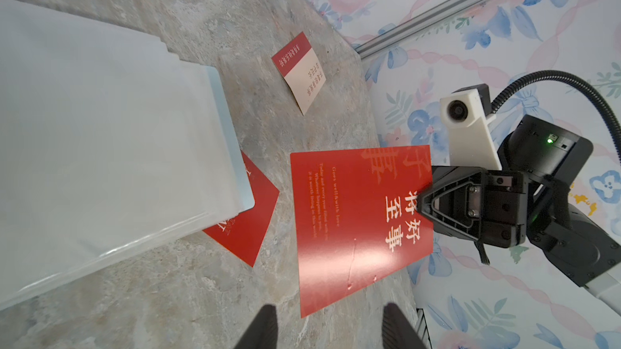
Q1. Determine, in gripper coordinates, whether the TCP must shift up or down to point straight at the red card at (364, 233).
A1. down

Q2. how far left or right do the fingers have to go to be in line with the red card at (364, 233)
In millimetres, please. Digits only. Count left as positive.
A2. -24

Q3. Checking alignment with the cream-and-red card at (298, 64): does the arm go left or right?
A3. left

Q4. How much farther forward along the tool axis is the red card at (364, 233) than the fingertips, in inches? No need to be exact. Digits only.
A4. 3

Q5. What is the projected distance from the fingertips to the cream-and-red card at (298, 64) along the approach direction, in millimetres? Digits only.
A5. 398

